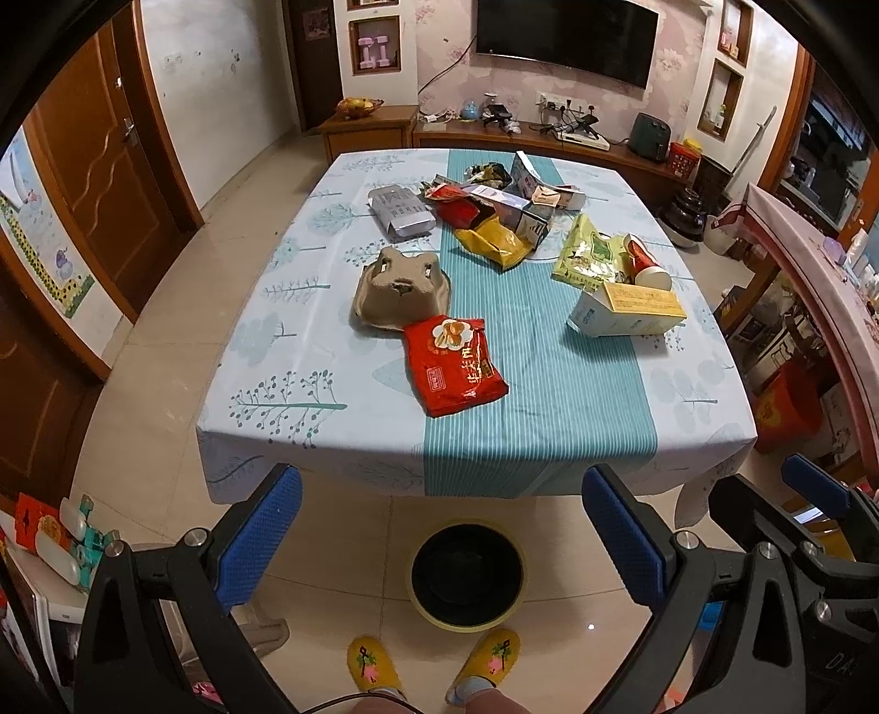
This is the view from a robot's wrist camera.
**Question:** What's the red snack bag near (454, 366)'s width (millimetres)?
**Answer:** Around 76 millimetres across.

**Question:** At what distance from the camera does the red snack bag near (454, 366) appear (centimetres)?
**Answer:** I'd say 31.0 centimetres.

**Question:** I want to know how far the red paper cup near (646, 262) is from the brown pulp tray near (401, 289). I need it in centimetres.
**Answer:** approx 30.7 centimetres

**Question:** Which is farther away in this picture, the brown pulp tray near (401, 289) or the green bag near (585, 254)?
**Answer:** The green bag, I'd say.

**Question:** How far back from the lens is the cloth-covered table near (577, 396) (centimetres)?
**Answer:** Somewhere near 31.2 centimetres.

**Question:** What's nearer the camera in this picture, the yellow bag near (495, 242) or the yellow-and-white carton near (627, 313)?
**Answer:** The yellow-and-white carton, it seems.

